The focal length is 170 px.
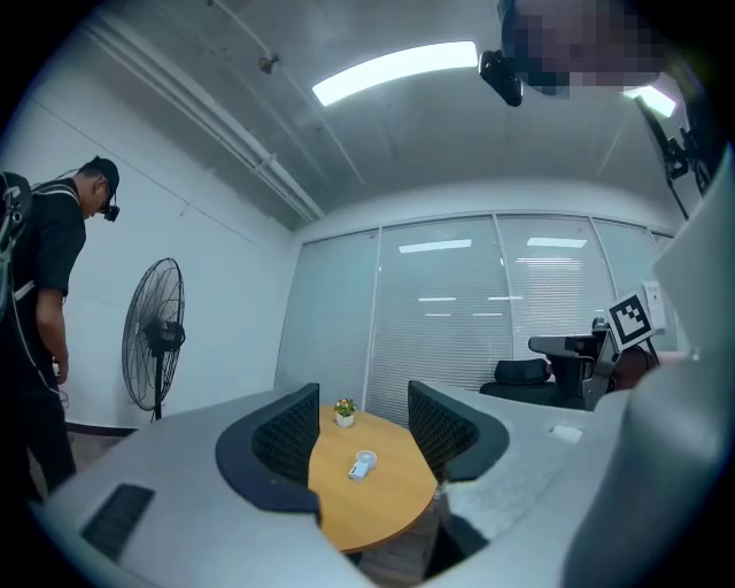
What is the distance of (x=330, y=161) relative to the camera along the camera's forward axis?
2207 mm

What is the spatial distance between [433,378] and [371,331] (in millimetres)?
628

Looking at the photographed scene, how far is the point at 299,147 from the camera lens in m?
1.720

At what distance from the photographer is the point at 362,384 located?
1.365 metres

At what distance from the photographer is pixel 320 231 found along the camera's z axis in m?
2.147

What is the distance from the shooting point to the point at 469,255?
1347 mm

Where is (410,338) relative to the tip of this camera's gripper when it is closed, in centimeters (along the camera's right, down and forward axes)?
(33.4, 29.6, 123.1)

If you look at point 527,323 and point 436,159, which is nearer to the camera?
point 527,323

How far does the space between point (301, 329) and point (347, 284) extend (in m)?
0.706

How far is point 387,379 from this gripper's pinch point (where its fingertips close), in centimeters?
135.9

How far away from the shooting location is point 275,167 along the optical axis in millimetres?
1443

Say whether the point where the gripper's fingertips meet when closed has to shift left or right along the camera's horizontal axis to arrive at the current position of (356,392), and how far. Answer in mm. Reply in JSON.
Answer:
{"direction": "left", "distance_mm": 103}

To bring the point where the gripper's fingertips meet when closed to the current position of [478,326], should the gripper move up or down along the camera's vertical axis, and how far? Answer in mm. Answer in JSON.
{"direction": "down", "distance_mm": 188}

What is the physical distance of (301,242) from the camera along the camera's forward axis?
7.336 ft

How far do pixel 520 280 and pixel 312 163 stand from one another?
2.700 meters

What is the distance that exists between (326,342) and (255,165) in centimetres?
199.9

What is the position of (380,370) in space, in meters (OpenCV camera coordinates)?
(0.106, 0.621, 1.348)

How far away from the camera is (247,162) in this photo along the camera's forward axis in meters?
1.337

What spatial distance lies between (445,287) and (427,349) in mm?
519

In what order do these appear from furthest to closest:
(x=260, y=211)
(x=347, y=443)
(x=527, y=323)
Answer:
(x=260, y=211) → (x=527, y=323) → (x=347, y=443)

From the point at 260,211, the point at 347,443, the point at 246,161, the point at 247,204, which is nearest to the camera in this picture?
the point at 347,443

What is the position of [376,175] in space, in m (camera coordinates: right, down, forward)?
(0.116, -1.654, 2.119)

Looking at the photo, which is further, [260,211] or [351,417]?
[260,211]

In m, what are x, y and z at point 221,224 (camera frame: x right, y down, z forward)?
(-1.567, -0.751, 1.454)

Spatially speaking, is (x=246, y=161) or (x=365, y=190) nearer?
(x=246, y=161)

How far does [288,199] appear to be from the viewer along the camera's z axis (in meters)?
1.881

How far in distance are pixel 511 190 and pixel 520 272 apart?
95.4cm
